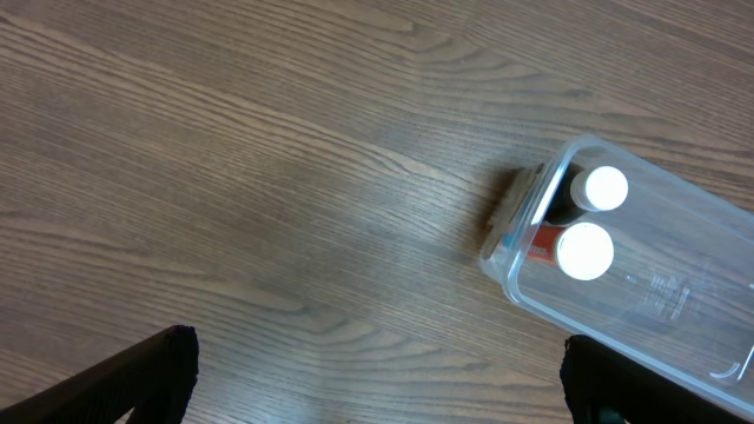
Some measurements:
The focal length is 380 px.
Relative to my fingers, the container seen at (666, 307) is on my right.
Measured at the fingertips, my distance to the white cap seen at (584, 252) is 19 centimetres.
Along where the gripper points, the separation between its tips and the dark bottle seen at (593, 189) is 17 centimetres.
The axial distance from the jaws to the container seen at (666, 307) is 23 centimetres.
Aligning the TCP with the dark bottle seen at (593, 189) requires a shift to the right.
